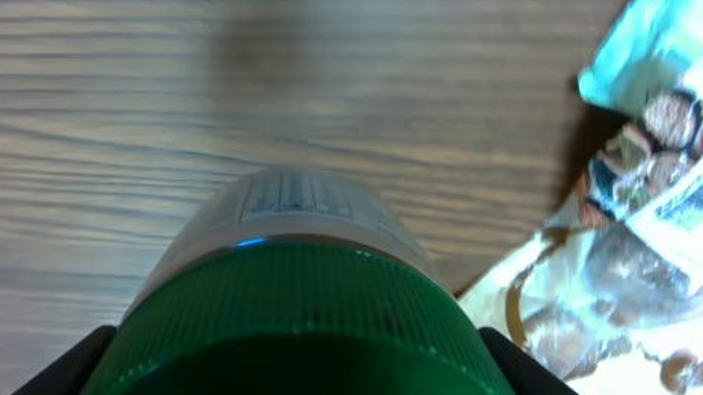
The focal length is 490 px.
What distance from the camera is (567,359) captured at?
0.809 ft

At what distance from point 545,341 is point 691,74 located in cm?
13.0

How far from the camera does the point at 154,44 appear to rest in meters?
0.19

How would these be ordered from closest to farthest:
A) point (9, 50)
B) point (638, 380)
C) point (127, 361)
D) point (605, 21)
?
point (127, 361) → point (9, 50) → point (605, 21) → point (638, 380)

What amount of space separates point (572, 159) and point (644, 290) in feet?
0.21

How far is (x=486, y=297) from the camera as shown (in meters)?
0.25

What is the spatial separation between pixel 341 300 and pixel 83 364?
4.2 cm

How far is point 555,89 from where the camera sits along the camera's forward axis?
0.727 ft

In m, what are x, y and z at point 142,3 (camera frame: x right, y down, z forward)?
(-0.081, -0.075, 0.180)

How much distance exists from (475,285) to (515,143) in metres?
0.07

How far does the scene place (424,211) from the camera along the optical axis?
0.23 meters

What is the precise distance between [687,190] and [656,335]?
86 mm

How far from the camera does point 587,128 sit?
9.10 inches

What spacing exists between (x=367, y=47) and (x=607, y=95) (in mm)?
103

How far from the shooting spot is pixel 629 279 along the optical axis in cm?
21.9

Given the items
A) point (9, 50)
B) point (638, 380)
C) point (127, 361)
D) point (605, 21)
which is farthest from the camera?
point (638, 380)

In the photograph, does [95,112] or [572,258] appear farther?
[572,258]

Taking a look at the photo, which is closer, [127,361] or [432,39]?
[127,361]

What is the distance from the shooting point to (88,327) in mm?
230

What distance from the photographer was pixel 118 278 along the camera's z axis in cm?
22.2

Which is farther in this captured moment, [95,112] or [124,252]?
[124,252]

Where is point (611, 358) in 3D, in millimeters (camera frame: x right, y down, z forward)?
(124, 77, 252)

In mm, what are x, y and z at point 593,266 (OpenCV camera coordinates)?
(105, 30, 225)
